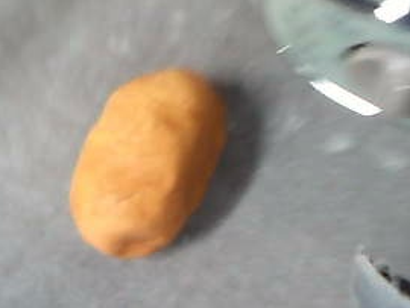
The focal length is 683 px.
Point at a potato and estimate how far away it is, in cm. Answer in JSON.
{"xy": [149, 159], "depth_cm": 28.8}
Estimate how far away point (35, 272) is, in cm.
34.9
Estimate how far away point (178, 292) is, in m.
0.320
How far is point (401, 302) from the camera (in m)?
0.115
